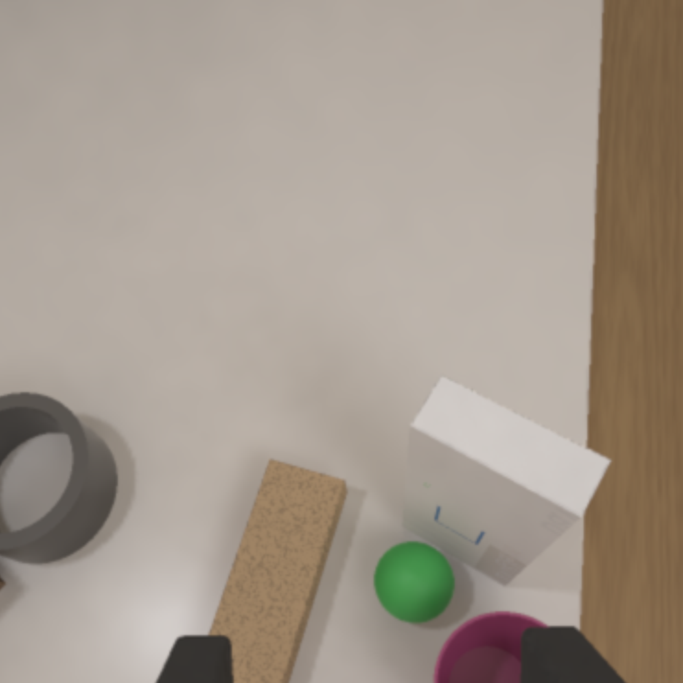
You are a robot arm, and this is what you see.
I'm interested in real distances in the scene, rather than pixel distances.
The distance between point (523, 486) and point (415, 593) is 5 in.
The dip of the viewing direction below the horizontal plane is 63 deg.
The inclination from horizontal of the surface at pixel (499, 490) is 90 deg.
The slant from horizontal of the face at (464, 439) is 1 deg.
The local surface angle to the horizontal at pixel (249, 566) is 0 deg.
